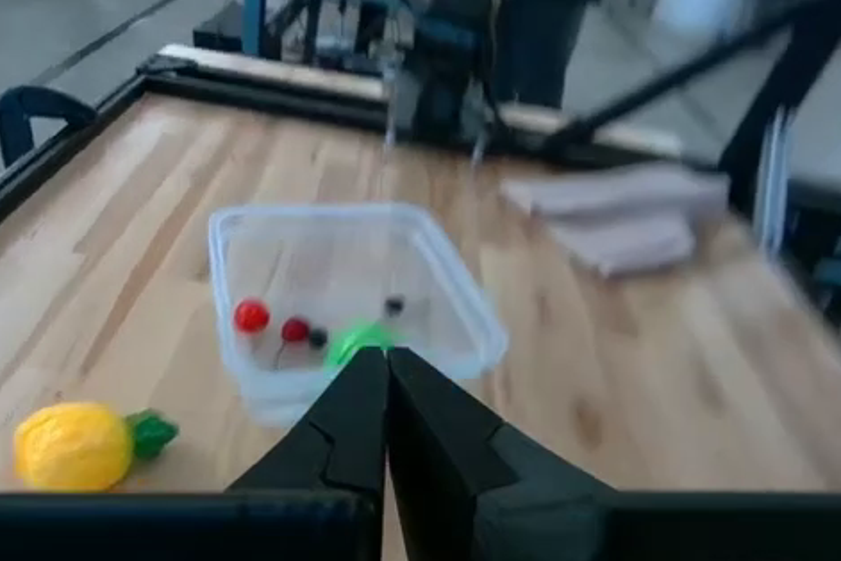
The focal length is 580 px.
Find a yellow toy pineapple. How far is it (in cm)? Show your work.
Position in the image: (77, 443)
Edges: (15, 446), (161, 446)
Apparent size = 161 - 15 = 146 px
Physical size ≈ 7.2 cm
Depth = focal length · physical size / apparent size = 580 · 7.2 / 146 = 28.6 cm
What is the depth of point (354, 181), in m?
0.62
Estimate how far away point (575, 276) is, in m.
0.53
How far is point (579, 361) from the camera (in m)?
0.44
